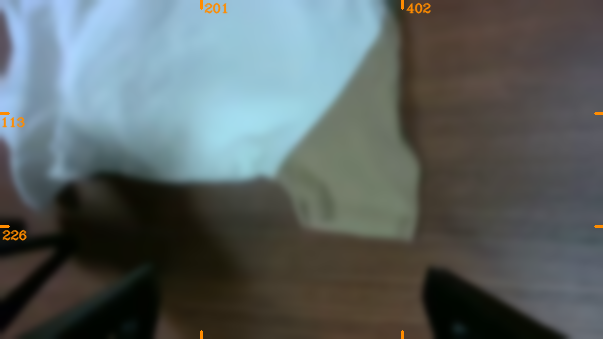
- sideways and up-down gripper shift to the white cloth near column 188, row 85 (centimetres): left 8; up 3
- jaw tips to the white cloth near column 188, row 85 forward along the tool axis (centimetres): 16
